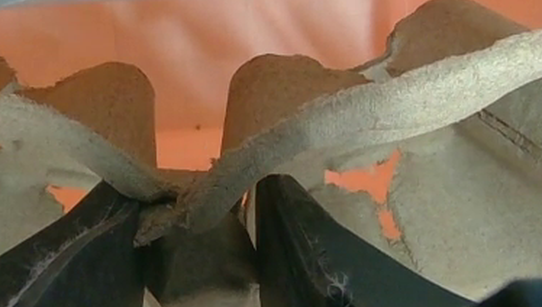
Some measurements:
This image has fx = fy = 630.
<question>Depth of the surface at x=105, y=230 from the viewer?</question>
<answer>0.097 metres</answer>
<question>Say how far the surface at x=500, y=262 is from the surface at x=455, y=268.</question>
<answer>0.011 metres</answer>
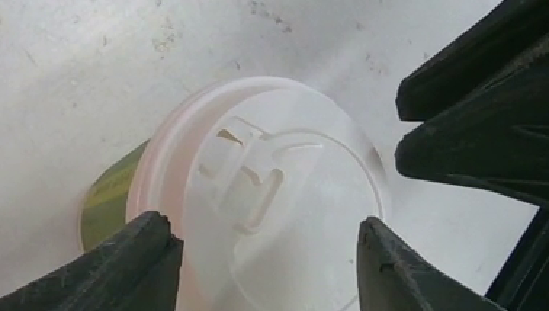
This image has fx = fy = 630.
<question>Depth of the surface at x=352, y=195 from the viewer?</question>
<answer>0.206 metres</answer>
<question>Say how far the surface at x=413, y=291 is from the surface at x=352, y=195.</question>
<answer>0.113 metres</answer>
